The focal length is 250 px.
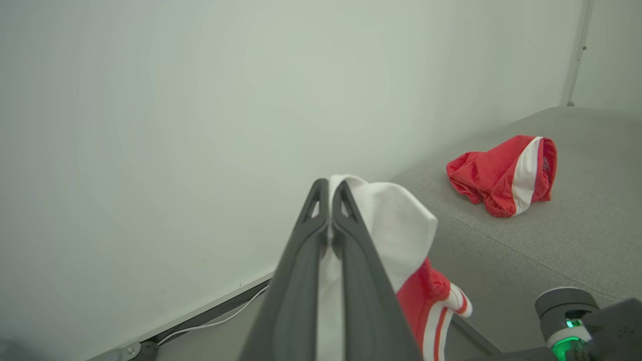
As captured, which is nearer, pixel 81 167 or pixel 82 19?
pixel 82 19

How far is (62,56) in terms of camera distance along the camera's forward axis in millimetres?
341

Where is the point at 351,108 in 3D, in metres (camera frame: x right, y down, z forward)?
(0.085, -0.177, 0.657)

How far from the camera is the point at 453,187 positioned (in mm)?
527

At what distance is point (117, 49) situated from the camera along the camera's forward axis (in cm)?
37.4

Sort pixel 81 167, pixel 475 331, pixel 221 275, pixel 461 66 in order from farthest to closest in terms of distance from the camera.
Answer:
1. pixel 461 66
2. pixel 221 275
3. pixel 475 331
4. pixel 81 167

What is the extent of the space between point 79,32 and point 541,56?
1.617m

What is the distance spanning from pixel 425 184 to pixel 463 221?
12.4cm

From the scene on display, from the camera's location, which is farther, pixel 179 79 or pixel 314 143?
pixel 314 143

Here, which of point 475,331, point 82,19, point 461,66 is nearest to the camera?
point 82,19

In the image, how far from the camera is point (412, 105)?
76.7 centimetres

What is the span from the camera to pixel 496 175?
1.401ft

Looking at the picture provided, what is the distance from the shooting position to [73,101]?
1.204ft

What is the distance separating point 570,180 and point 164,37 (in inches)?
31.26

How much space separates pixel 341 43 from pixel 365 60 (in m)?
0.084

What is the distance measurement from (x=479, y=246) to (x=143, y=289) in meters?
0.687

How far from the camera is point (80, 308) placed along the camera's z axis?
0.466m

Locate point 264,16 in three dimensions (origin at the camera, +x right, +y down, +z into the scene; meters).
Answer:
(-0.109, -0.306, 0.470)

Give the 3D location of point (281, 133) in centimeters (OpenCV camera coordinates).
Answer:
(-9.1, -9.6, 57.6)

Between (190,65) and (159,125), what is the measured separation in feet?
0.402

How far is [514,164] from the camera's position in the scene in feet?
1.324

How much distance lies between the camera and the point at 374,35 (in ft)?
1.994

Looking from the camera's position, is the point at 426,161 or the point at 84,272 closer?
the point at 84,272
